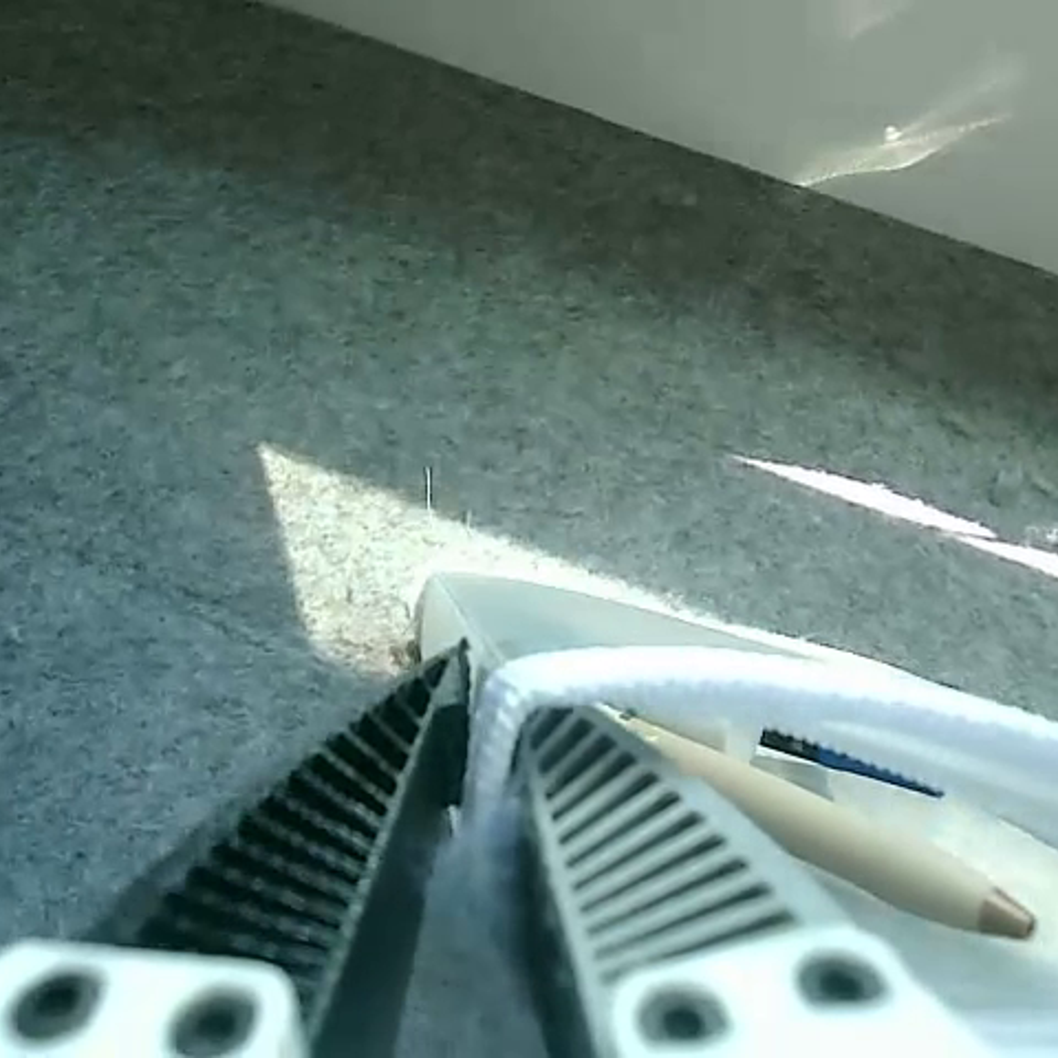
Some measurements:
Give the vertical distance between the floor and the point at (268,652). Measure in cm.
Its height is 0.0 cm.
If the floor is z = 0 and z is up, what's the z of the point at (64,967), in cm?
It's 19.5 cm up.
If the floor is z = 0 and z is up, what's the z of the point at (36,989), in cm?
It's 19.6 cm up.
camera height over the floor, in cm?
It's 28.1 cm up.
